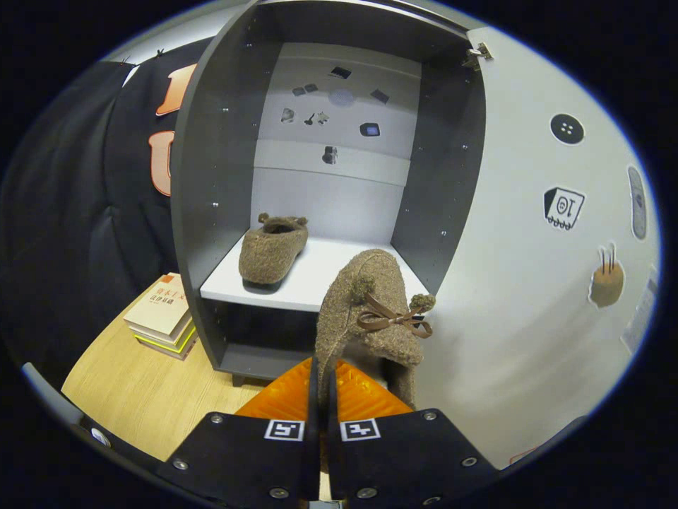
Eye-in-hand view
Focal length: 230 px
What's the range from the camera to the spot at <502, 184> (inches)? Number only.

9.0

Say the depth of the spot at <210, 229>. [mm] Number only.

300

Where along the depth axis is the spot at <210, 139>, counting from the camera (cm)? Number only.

23.6

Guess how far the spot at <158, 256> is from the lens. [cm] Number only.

68.6

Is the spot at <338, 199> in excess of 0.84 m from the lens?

No

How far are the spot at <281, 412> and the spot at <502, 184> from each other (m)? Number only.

0.334

